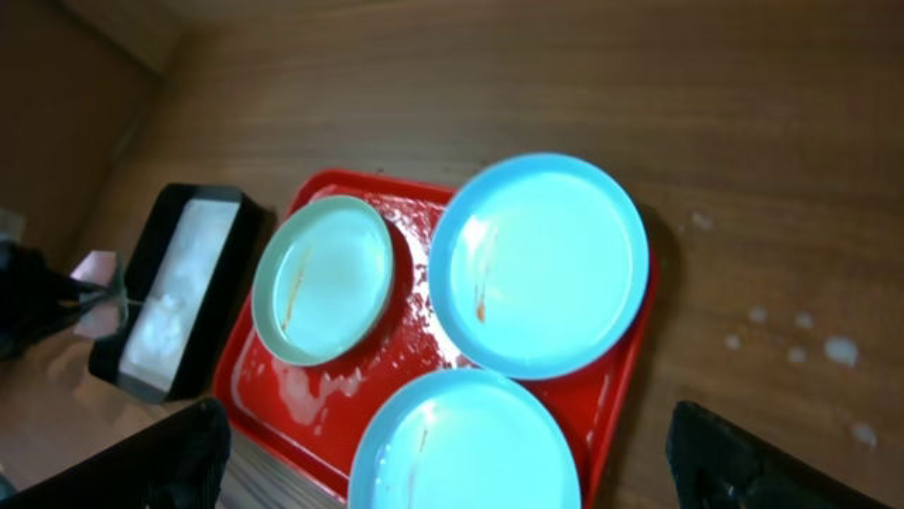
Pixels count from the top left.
If you covered the half of the photo that does show the part of the red tray located at [302, 409], which half would stay visible, right or left? Answer: Right
To slip past the red tray located at [302, 409] without contact, should the gripper travel along the left or right part of the frame? Answer: Right
